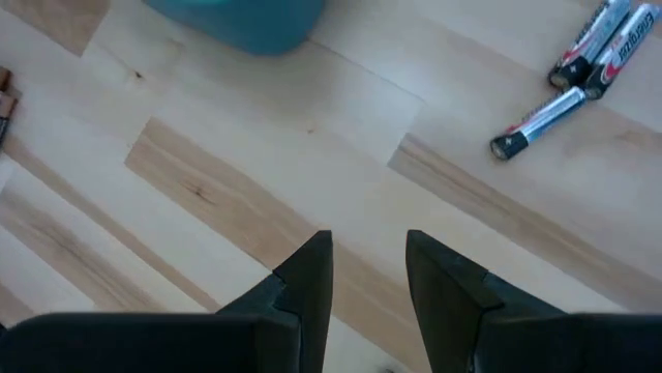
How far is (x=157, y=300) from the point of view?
8.54 inches

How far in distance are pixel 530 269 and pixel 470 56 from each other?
0.12 m

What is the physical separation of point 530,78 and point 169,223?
235mm

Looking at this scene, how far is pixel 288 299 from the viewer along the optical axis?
0.06 m

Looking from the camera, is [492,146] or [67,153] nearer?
[492,146]

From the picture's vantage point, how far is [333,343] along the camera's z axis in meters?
0.20

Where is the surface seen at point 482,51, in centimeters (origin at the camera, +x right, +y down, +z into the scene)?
(8.5, -8.0, 19.3)

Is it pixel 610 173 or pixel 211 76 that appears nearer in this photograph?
pixel 610 173

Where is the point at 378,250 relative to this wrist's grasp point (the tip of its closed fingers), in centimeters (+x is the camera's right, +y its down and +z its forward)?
(1.4, 1.6, 8.6)

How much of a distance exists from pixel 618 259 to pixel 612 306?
0.95 inches

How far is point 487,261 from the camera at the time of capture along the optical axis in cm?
18.5

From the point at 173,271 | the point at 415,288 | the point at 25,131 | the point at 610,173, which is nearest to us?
the point at 415,288

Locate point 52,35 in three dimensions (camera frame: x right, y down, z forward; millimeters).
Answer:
(-208, -113, 245)

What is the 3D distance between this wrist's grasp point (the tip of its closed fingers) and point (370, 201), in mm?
90

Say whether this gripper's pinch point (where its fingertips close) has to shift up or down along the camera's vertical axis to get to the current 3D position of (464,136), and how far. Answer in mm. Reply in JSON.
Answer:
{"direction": "up", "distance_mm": 49}

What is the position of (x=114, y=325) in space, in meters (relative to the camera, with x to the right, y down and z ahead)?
(-0.024, 0.014, 0.036)

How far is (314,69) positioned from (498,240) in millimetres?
147

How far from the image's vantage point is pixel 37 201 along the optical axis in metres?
0.24

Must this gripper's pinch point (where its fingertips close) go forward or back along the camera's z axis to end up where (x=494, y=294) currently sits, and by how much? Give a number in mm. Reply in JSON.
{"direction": "back", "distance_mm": 45}

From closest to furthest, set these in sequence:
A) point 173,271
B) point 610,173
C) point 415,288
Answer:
point 415,288 → point 610,173 → point 173,271

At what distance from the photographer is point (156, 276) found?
0.22 meters

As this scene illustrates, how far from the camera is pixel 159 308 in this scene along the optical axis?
0.22 metres

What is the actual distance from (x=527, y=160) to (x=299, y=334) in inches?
6.77

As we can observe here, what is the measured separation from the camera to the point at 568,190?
0.18 m

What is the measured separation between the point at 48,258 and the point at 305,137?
201mm

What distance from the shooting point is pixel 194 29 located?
8.89 inches

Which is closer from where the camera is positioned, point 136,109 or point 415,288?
point 415,288
